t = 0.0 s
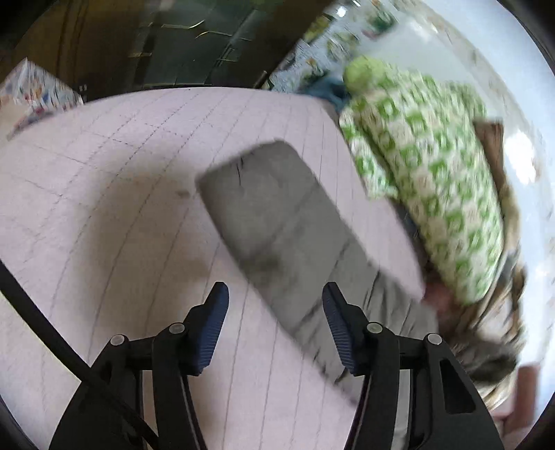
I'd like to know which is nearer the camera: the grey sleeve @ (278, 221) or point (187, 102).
The grey sleeve @ (278, 221)

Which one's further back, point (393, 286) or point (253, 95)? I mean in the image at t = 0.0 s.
Point (253, 95)

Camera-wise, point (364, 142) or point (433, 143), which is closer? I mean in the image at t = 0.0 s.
Point (433, 143)

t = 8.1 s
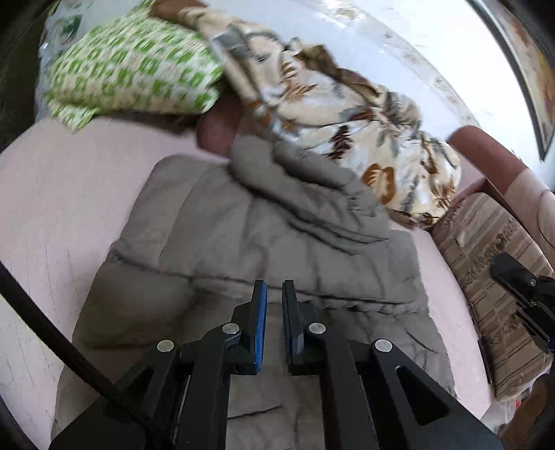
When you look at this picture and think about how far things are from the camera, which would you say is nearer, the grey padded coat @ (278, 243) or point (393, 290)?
The grey padded coat @ (278, 243)

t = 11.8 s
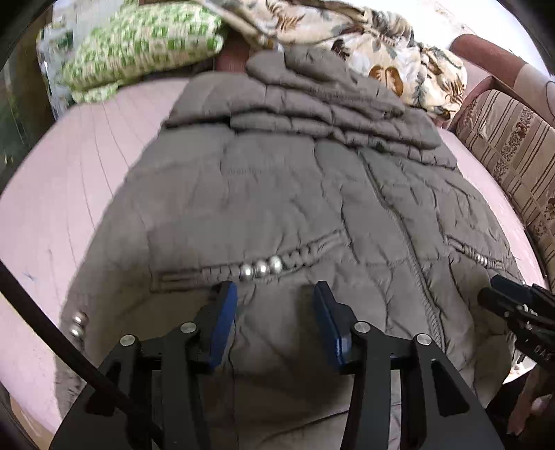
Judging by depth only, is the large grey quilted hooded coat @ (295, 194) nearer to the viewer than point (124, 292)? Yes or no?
No

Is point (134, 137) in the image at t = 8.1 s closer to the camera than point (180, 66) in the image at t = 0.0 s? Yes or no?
Yes

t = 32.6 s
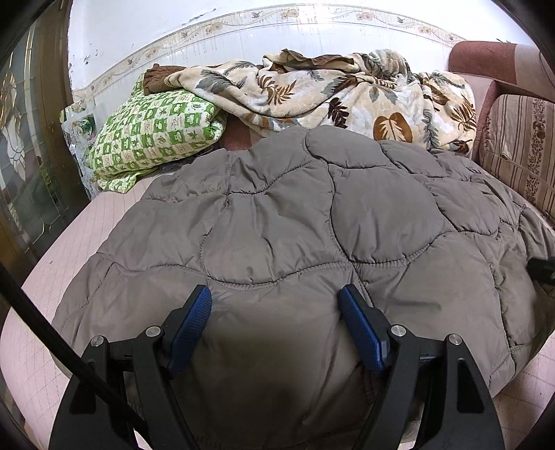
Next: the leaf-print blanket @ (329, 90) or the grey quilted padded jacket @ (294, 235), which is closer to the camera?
The grey quilted padded jacket

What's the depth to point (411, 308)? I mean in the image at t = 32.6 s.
79 millimeters

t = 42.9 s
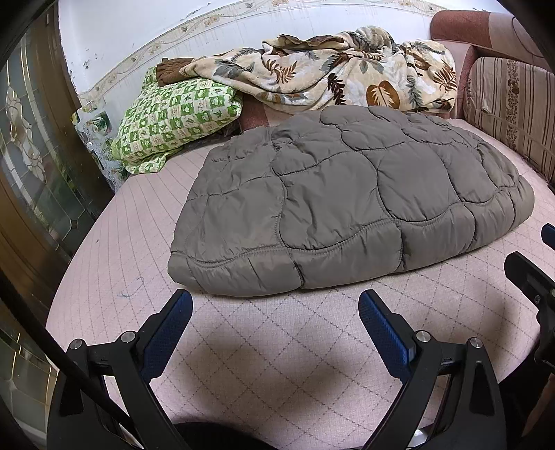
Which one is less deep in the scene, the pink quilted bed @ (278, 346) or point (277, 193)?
The pink quilted bed @ (278, 346)

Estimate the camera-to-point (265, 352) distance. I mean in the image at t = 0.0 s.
158 millimeters

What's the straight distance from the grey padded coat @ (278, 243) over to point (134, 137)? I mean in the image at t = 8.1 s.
375 millimeters

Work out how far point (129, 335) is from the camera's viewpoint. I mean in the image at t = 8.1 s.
128 millimeters

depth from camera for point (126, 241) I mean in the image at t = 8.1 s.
169 millimeters

